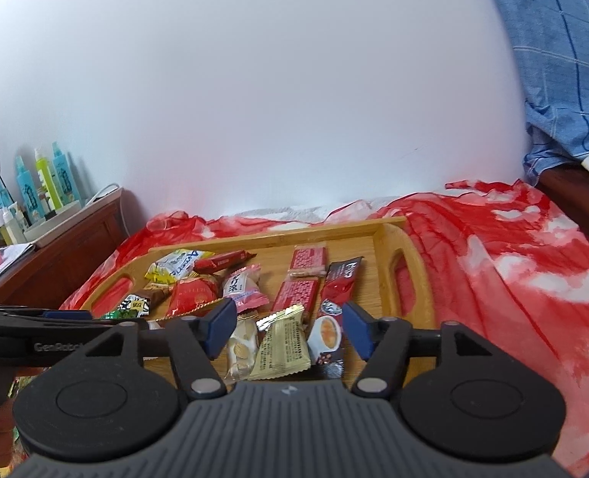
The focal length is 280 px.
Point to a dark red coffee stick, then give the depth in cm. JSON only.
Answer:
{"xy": [338, 294], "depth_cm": 22.8}

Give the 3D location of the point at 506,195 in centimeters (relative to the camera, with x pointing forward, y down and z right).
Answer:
(39.9, -7.5, 37.6)

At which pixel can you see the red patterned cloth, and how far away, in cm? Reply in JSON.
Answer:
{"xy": [504, 259], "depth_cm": 24.0}

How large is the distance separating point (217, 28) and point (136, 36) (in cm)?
22.0

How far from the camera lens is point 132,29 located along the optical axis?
17.94 inches

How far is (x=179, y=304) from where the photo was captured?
234 mm

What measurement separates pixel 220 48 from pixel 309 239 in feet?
1.431

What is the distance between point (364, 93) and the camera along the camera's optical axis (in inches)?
18.68

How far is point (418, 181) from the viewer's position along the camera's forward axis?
1.749 feet

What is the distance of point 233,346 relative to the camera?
204mm

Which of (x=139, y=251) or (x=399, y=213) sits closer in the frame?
(x=399, y=213)

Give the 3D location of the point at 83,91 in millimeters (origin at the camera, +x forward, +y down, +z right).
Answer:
(542, -406, -582)

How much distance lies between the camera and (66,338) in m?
0.111

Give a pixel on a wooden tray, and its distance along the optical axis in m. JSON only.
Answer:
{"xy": [420, 298], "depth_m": 0.184}

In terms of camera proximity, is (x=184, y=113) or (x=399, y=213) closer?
(x=399, y=213)

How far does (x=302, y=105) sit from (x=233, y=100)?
142 millimetres

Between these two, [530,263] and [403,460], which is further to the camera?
[530,263]

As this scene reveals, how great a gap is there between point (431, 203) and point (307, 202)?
0.885 ft

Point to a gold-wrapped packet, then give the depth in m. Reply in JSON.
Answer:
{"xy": [284, 343], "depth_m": 0.189}

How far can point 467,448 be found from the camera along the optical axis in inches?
1.32

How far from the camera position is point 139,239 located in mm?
595
